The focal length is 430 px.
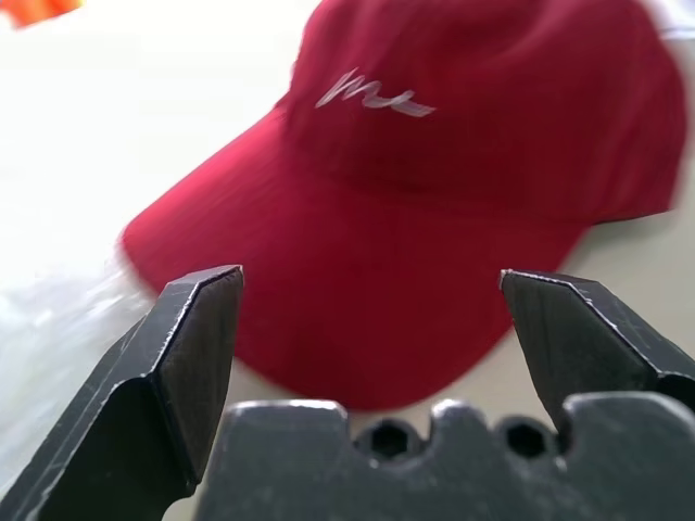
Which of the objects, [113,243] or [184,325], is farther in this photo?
[113,243]

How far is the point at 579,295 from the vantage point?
0.241 feet

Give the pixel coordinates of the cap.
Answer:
(457, 174)

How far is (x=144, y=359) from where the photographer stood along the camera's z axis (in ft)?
0.198

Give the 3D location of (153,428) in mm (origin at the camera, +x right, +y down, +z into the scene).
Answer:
(-27, 24, 61)

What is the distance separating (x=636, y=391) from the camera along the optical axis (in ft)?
0.201

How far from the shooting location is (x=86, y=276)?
0.180 meters

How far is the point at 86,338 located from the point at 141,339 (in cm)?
11.4

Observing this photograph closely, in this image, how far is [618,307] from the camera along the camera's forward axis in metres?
0.071

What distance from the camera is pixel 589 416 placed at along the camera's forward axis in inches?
2.02

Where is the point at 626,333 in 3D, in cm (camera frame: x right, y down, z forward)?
(4.4, 1.1, 6.5)

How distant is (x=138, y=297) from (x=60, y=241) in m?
0.067

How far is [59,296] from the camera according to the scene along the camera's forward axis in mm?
174

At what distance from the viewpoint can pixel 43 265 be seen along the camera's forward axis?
7.45 inches

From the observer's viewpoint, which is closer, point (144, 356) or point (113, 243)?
point (144, 356)

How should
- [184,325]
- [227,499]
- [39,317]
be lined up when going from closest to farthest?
[227,499], [184,325], [39,317]

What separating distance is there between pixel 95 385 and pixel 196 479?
22 millimetres

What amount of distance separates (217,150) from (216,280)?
188 mm
